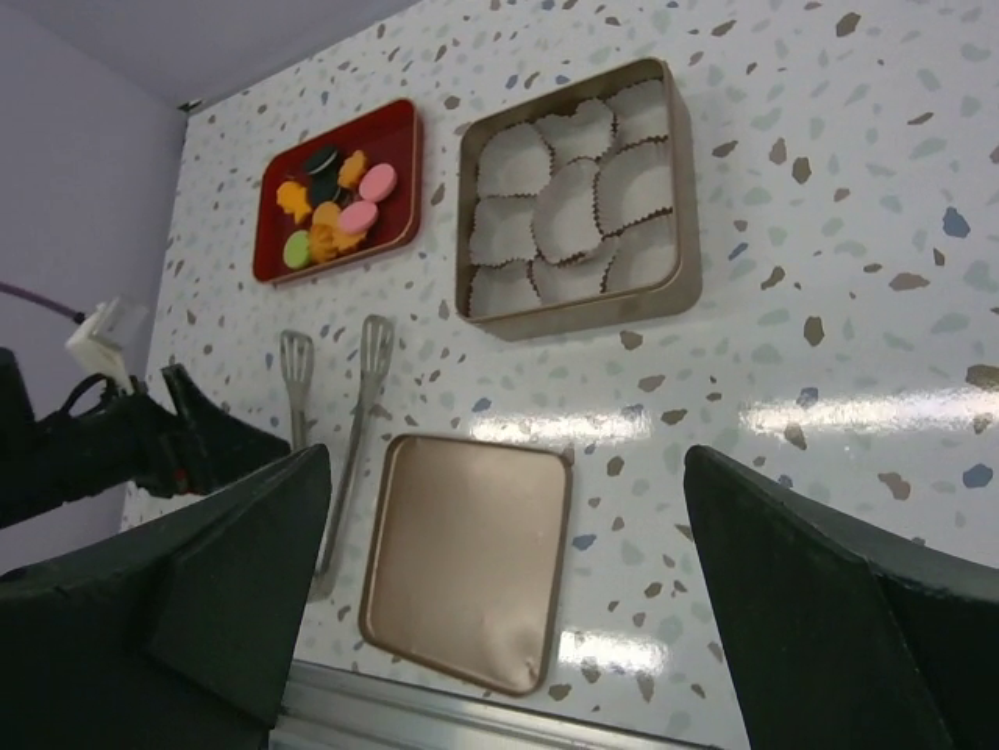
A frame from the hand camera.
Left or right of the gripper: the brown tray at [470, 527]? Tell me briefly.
Left, as far as I can tell.
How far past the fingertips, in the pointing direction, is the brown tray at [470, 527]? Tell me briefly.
About 154 millimetres, forward only.
